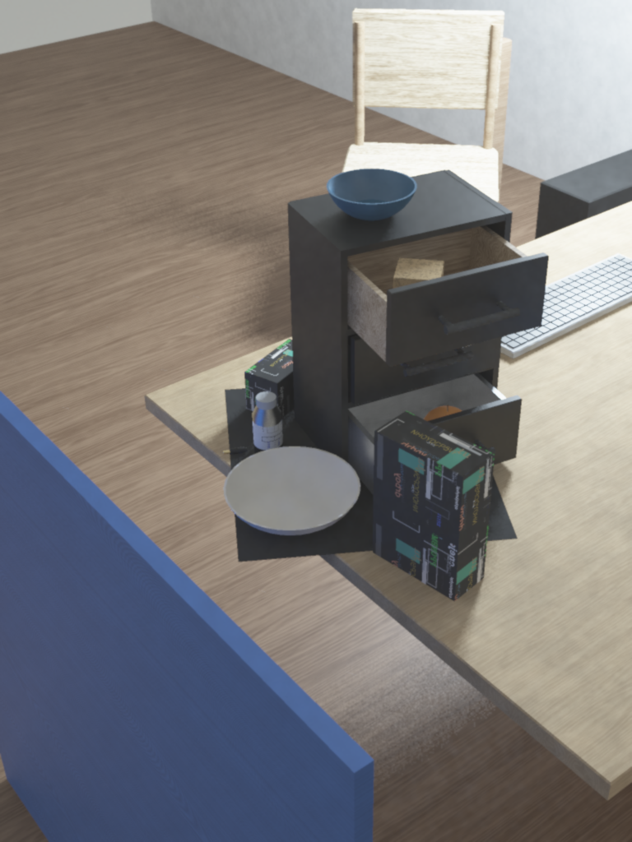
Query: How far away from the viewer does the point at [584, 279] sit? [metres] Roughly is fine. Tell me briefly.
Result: It's roughly 2.2 meters from the lens.
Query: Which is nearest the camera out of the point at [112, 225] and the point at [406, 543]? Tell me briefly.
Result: The point at [406, 543], by the look of it.
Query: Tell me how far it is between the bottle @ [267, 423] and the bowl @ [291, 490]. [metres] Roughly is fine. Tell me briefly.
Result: roughly 0.1 meters
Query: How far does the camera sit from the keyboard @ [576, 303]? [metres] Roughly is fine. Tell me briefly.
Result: It's about 2.1 meters away.
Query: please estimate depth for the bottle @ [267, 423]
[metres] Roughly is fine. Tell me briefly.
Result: Around 1.7 meters.
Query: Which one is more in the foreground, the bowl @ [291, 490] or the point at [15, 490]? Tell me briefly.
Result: The point at [15, 490], I think.
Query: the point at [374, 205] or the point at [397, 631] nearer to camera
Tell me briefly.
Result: the point at [374, 205]
